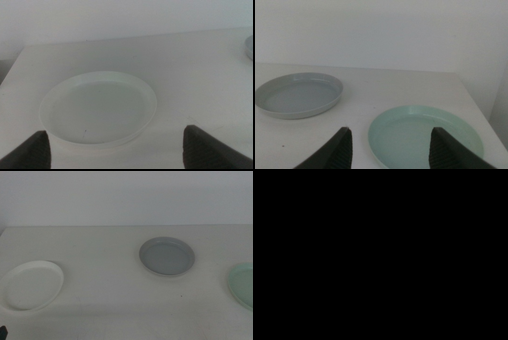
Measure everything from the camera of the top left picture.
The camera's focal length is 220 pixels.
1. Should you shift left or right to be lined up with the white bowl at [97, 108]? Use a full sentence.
The lateral correction needed for the white bowl at [97, 108] is to the left.
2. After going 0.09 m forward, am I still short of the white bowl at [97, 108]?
Yes.
